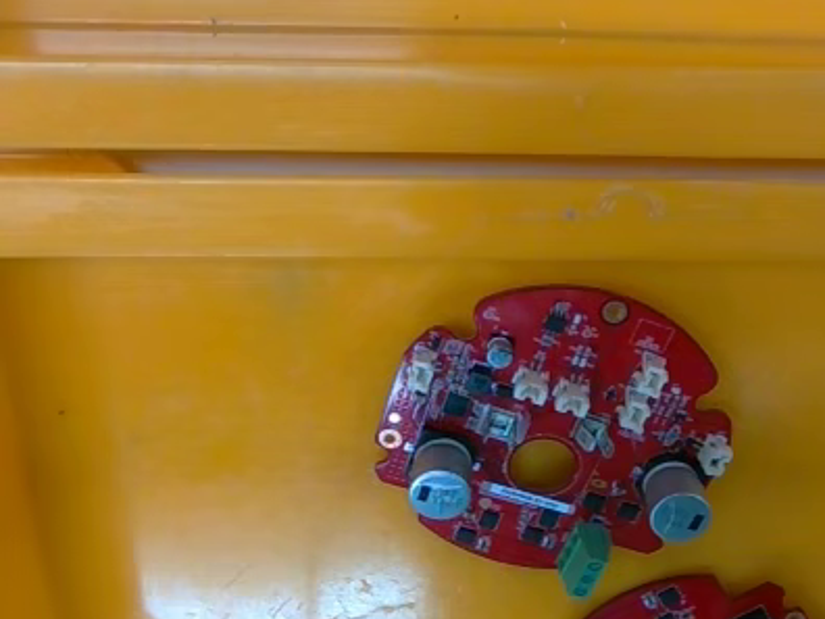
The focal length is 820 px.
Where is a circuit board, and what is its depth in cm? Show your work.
Location: (613, 384)
Opposite edges: (380, 426), (728, 426)
Apparent span = 728 − 380 = 348 px
Real span ≈ 9.3 cm
Distance = focal length × real span ÷ apparent span = 820 × 9.3 ÷ 348 = 21.9 cm
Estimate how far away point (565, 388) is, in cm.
20.9
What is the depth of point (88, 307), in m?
0.212
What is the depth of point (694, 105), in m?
0.138
